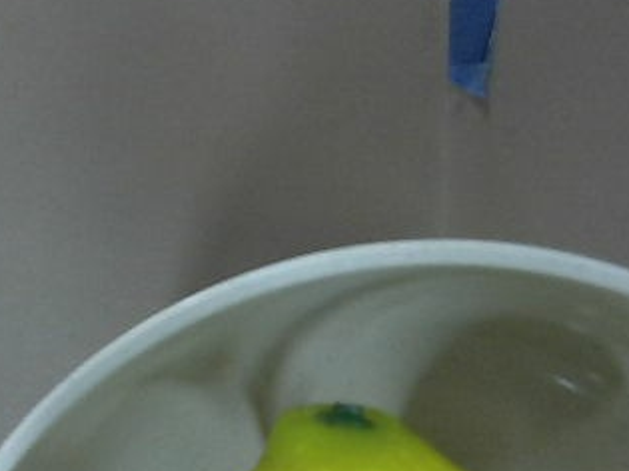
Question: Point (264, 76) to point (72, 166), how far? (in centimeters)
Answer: about 4.4 centimeters

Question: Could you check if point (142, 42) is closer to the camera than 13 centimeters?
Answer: no

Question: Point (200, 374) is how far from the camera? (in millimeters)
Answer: about 183 millimeters

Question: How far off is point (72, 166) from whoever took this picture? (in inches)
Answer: about 7.6 inches

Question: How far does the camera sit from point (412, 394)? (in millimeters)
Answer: about 194 millimeters

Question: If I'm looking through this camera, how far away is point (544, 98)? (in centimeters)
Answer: about 19.0 centimeters

